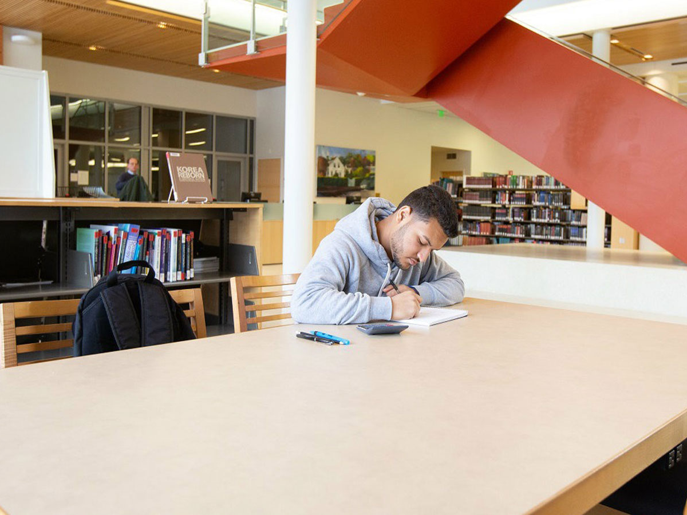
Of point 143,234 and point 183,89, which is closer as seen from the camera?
point 143,234

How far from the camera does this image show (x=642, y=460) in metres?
1.02

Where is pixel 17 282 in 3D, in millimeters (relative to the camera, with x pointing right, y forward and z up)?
(-1630, 3328, -125)

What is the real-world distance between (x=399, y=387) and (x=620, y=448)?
1.43 feet

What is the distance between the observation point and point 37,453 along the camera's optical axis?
36.0 inches

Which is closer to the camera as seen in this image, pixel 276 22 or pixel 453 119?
pixel 276 22

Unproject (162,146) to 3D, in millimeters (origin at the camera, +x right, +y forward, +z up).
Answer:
(-3375, 12322, 2066)

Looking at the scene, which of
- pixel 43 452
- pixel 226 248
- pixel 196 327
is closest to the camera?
pixel 43 452

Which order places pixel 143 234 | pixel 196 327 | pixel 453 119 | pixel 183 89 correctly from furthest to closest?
pixel 453 119 → pixel 183 89 → pixel 143 234 → pixel 196 327

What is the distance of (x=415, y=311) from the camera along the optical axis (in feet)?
6.68

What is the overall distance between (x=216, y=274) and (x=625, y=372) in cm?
296

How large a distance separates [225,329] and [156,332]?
2.10 metres

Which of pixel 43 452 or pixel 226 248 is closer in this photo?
pixel 43 452

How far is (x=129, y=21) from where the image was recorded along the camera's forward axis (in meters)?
8.48

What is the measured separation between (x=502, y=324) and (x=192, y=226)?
2824 mm

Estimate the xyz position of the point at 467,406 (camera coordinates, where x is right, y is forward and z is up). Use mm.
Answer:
(221, 1164, -266)

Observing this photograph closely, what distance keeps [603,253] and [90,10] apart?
658 centimetres

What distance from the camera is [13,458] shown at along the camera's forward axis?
90 cm

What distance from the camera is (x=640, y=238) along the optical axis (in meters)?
10.7

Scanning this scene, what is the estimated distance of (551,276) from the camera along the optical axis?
484 centimetres

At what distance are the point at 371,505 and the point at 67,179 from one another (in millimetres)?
11416

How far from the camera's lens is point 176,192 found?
400 cm

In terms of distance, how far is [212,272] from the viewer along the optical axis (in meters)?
4.12
